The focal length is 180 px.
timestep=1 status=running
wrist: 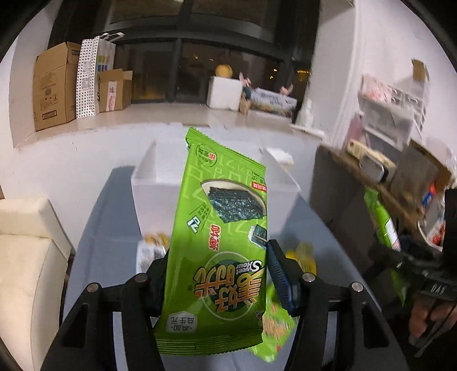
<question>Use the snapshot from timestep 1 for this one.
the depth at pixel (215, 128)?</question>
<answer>Looks like 0.551 m.</answer>
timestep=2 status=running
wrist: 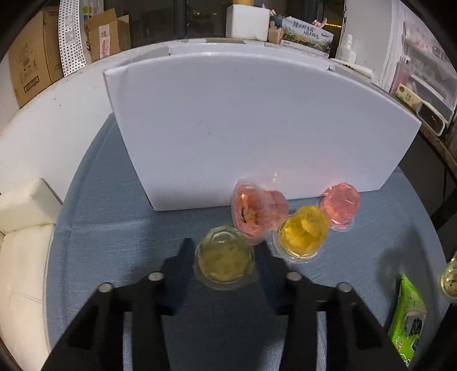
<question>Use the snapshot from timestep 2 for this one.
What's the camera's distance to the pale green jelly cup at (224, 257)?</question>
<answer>That's 0.112 m.</answer>
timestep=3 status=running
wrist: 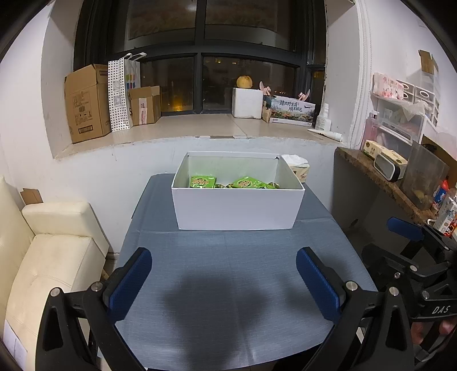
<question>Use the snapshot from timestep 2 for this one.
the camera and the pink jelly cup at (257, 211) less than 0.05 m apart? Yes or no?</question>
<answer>No.</answer>
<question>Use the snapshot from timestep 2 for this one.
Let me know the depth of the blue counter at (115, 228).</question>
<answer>I'd say 0.134 m.</answer>
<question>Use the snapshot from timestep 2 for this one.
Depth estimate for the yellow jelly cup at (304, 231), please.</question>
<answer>Roughly 0.114 m.</answer>
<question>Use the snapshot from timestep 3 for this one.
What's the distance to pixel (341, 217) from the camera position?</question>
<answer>Roughly 1.046 m from the viewpoint.</answer>
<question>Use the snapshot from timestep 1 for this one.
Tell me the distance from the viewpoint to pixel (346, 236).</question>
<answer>It's 1.177 m away.</answer>
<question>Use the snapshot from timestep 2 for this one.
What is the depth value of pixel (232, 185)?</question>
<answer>That's 0.130 m.</answer>
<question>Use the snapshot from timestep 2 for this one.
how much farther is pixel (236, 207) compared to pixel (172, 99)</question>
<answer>0.051 m farther.</answer>
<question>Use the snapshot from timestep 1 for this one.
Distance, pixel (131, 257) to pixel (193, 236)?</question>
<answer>Close to 0.237 m.</answer>
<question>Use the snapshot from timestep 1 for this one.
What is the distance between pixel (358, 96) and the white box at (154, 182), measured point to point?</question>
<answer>~0.981 m</answer>
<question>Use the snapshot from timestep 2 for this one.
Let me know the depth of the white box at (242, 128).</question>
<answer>Around 0.092 m.</answer>
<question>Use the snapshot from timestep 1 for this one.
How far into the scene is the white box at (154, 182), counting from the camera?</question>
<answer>Estimated at 0.240 m.</answer>
